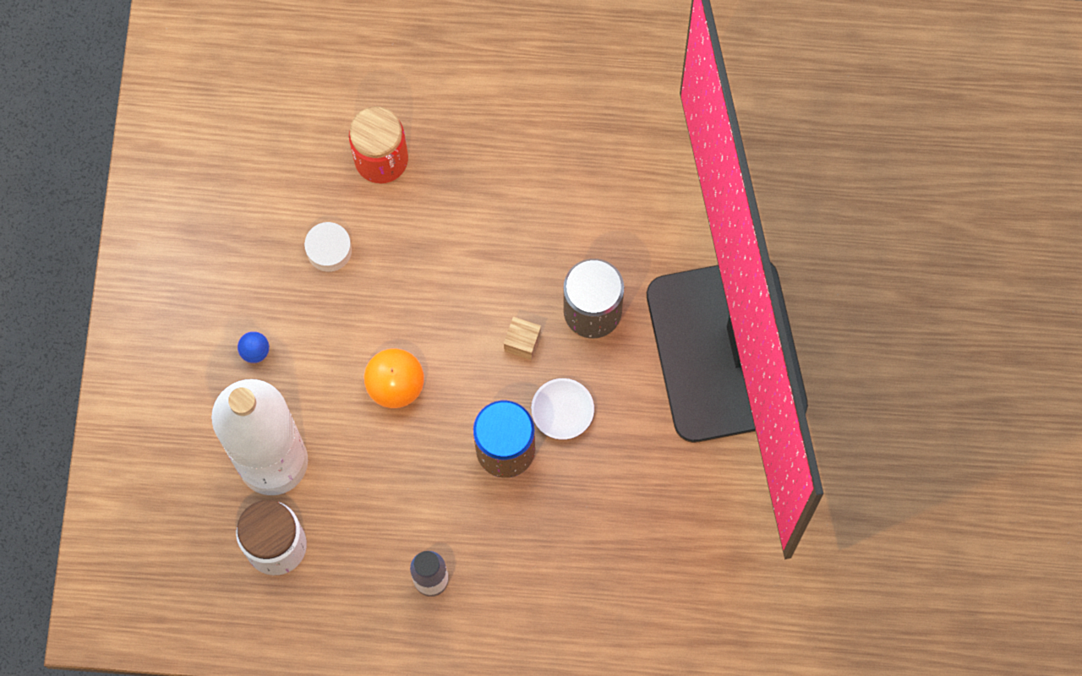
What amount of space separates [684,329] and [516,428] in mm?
277

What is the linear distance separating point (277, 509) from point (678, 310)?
56.8 centimetres

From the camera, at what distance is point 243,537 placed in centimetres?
290.9

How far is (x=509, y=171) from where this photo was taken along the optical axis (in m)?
3.15

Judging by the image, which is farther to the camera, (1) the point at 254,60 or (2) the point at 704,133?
(1) the point at 254,60

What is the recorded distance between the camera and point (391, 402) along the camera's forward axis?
3016 millimetres

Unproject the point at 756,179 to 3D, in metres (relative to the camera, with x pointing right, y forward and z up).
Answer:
(0.277, 3.142, 0.203)

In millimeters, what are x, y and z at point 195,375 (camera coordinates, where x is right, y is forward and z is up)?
(-434, 3077, -47)

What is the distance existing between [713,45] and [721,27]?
0.56m

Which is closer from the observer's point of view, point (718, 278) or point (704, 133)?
point (704, 133)

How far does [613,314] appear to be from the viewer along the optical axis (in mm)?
3009

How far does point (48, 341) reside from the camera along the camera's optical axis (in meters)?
4.01

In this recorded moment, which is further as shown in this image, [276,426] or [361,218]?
[361,218]

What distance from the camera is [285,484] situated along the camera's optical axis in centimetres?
299.9

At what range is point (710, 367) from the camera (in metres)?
3.06

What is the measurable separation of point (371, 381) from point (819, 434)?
0.56 m

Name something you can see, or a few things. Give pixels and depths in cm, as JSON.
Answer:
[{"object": "jar", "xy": [271, 537], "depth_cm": 290.9}, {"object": "ball", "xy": [253, 346], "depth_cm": 304.6}]

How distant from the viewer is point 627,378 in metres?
3.07
